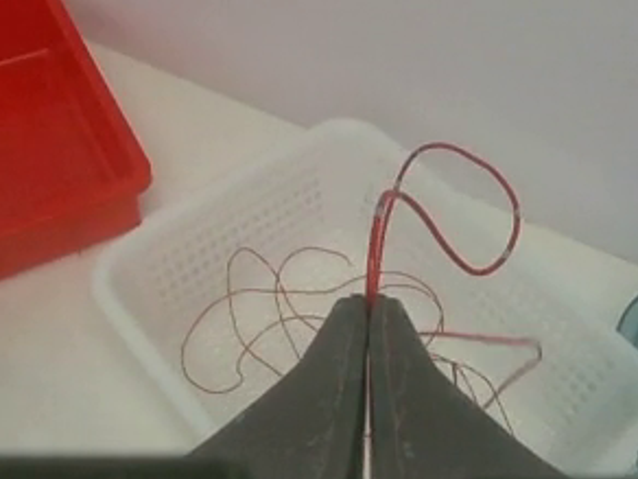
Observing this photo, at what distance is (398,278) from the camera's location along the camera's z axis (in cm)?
73.4

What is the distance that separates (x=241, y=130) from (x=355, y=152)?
0.580 ft

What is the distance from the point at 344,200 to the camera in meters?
0.74

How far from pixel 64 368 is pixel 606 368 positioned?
1.351ft

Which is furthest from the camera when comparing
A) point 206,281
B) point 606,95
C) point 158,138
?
point 158,138

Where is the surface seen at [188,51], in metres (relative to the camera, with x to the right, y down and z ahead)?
(-0.128, -0.186, 0.849)

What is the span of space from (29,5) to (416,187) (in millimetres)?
430

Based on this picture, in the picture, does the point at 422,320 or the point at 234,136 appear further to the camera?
the point at 234,136

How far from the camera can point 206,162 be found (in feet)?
2.69

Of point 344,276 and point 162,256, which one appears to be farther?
point 344,276

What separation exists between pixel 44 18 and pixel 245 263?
1.119ft

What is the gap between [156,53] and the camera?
2.877ft

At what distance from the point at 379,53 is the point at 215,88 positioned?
0.21m

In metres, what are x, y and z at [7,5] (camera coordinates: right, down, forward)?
(-0.299, -0.225, 0.833)

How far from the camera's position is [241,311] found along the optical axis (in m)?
0.71

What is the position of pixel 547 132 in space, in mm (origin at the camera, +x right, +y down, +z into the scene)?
(191, -90, 701)

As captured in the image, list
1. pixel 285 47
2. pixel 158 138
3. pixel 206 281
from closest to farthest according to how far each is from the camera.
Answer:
pixel 206 281 < pixel 285 47 < pixel 158 138

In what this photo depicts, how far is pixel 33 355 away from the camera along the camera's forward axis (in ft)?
2.24

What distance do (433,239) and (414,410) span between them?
61.7 centimetres

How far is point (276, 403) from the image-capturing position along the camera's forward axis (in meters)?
0.10

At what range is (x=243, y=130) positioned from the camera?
848 mm

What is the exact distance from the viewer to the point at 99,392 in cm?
66.6

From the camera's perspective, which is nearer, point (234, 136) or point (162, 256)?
point (162, 256)
